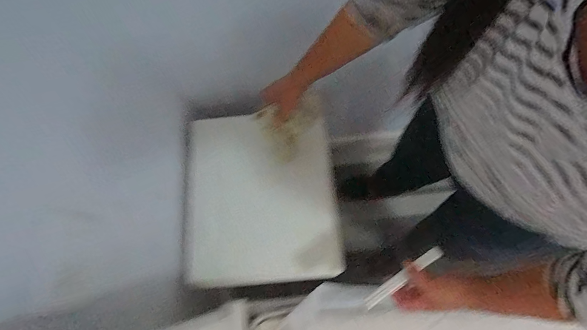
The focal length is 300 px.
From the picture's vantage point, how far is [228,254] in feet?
2.46

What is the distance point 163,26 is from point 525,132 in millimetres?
534

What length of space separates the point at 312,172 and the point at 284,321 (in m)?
0.36

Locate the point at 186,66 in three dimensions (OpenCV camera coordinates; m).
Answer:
(-0.223, -0.204, 0.618)

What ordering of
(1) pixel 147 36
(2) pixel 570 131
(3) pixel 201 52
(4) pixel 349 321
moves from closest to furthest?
1. (2) pixel 570 131
2. (1) pixel 147 36
3. (3) pixel 201 52
4. (4) pixel 349 321

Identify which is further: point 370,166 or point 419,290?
point 370,166

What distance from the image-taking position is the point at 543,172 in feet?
0.76

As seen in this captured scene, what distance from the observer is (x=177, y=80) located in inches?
25.07

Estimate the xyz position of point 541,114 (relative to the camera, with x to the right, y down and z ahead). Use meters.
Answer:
(0.175, -0.036, 0.210)

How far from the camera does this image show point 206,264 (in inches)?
28.70

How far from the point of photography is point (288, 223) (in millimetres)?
778

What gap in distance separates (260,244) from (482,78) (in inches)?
24.97

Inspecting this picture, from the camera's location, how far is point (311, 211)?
0.78 meters

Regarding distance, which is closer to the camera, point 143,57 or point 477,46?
point 477,46

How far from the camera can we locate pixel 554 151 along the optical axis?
213mm

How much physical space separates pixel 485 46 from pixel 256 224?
2.158 feet

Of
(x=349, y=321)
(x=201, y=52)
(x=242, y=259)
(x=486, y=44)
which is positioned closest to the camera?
(x=486, y=44)

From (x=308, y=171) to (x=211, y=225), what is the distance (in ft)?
0.95

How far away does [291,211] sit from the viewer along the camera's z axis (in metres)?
0.79

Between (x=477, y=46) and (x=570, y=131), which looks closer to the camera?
(x=570, y=131)

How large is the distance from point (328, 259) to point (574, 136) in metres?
0.60

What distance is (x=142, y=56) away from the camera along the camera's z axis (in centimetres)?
55.3

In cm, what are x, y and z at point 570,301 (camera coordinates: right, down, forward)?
(31.3, 15.4, 33.6)
